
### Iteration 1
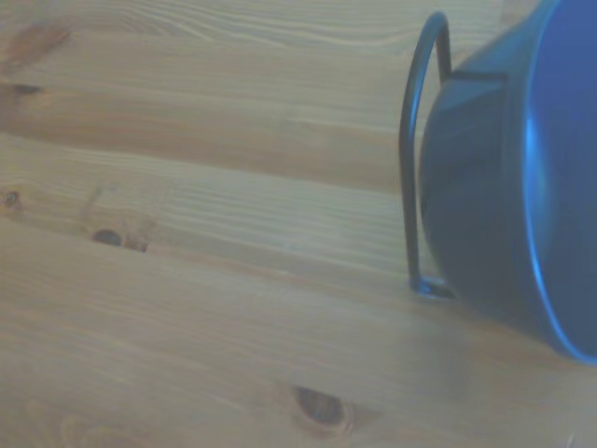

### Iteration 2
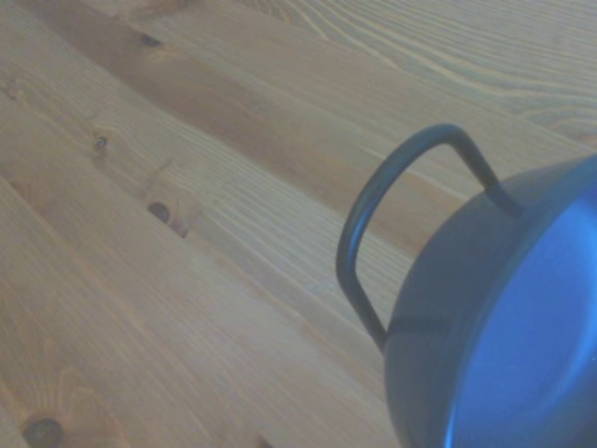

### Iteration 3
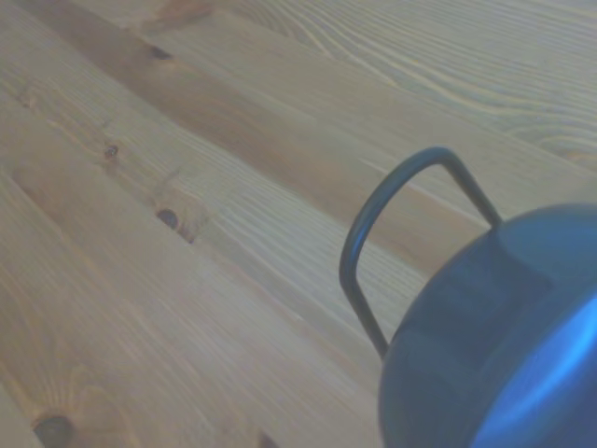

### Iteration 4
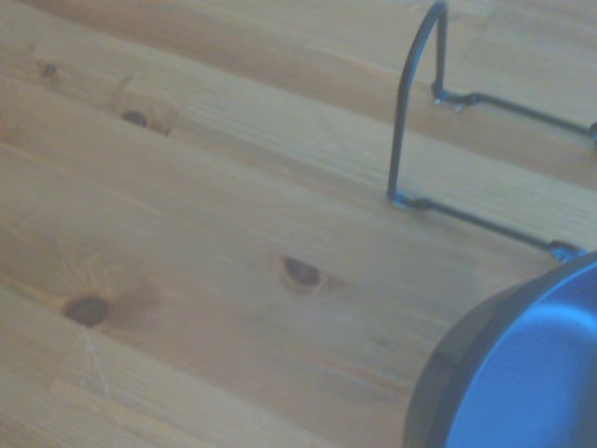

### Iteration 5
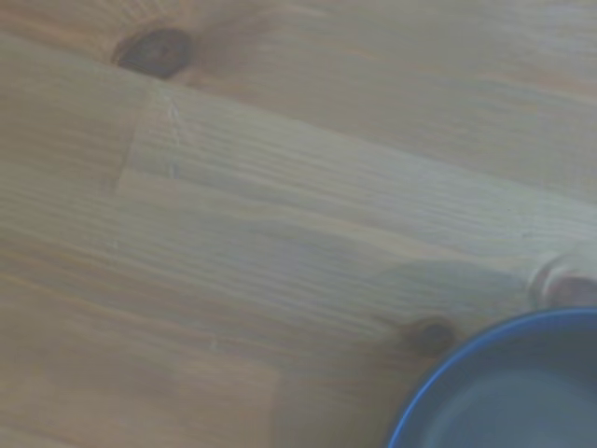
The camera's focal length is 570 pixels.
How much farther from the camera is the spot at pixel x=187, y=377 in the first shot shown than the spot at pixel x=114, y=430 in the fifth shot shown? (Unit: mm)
80
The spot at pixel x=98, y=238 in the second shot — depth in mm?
342
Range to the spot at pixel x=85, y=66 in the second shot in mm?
409
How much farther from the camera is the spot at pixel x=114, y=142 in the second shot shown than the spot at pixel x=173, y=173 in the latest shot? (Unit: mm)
142
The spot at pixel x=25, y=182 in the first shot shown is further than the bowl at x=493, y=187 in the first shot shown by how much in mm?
192
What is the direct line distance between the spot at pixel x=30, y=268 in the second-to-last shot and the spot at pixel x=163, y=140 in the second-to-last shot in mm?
120
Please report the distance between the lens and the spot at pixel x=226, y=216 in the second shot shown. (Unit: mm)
308
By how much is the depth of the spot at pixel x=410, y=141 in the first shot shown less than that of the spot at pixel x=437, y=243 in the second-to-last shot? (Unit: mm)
167
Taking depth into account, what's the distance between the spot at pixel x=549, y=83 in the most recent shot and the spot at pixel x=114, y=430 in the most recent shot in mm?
212
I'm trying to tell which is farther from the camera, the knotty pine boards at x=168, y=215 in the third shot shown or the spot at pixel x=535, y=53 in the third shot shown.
knotty pine boards at x=168, y=215 in the third shot shown
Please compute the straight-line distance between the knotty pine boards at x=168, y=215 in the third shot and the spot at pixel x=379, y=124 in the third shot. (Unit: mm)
137
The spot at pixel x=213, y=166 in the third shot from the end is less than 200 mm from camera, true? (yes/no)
no
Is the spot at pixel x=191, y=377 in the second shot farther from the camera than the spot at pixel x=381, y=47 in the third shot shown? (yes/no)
no
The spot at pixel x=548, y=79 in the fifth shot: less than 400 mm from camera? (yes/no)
yes
